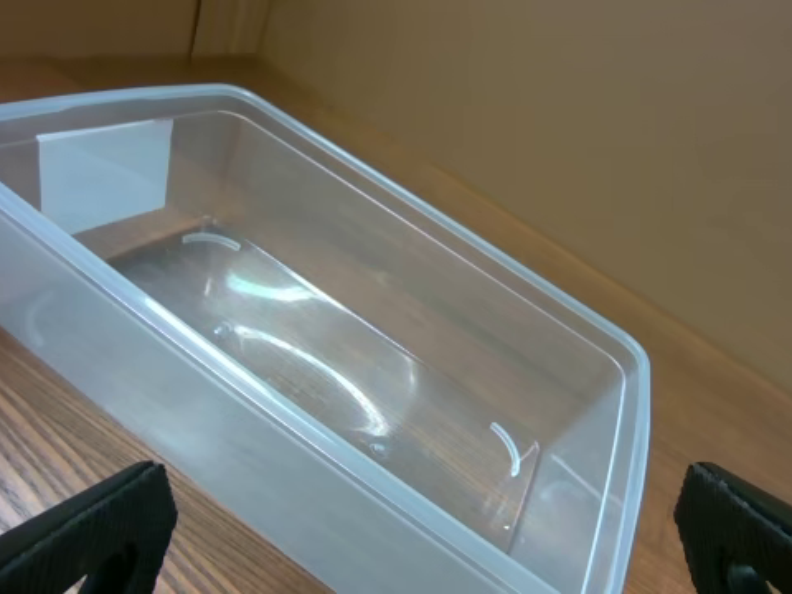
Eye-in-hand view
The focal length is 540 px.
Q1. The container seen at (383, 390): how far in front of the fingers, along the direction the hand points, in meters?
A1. 0.210 m from the fingertips.

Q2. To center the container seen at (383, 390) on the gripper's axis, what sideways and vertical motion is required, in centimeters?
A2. Shift 3.0 cm to the left and 13.0 cm down.

